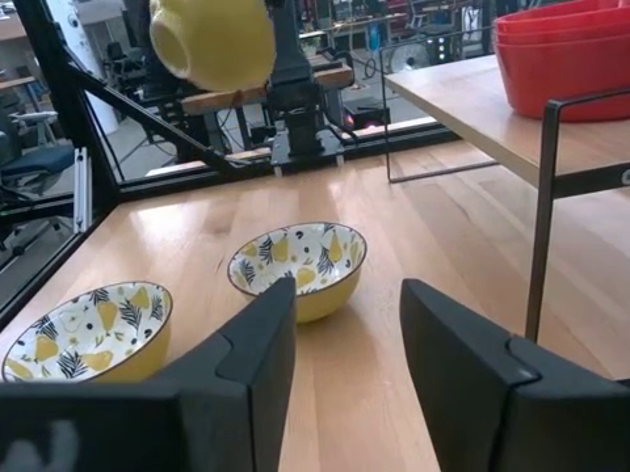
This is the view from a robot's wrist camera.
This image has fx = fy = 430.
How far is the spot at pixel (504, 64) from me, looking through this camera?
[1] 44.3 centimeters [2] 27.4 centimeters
[2] 27.4 centimeters
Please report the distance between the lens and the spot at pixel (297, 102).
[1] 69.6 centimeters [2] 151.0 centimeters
[1] 69.6 centimeters
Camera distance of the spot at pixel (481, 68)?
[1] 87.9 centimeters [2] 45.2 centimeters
[2] 45.2 centimeters
